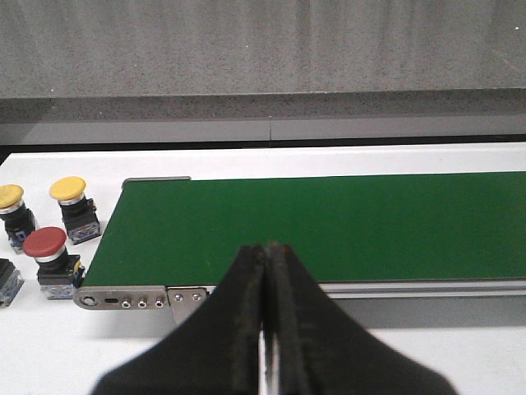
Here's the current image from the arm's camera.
Teleop here, how wide is the red button at [44, 242] so I can set the jaws? Tell me briefly.
roughly 3.7 centimetres
Please report the distance between the lens and the domed yellow-orange button at [68, 188]. Tell me briefly.
Approximately 45.2 centimetres.
Could you tell me how far apart the red button at [44, 242] and the domed yellow-orange button at [68, 188] really are? Answer in a sentence.
The distance is about 8.3 centimetres.
